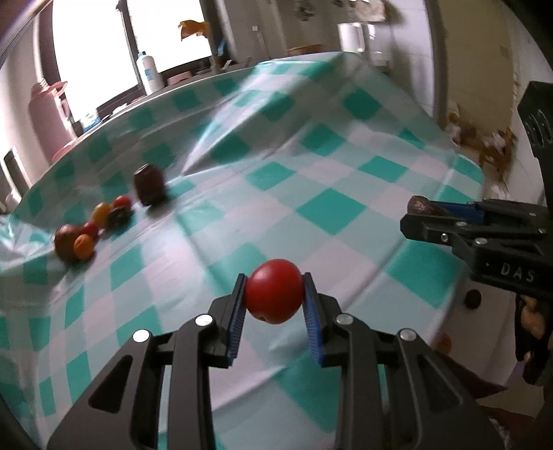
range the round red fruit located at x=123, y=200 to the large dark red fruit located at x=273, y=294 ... 34.6 cm
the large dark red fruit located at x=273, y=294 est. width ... 2.9 cm
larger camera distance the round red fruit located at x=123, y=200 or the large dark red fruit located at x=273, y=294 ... The round red fruit
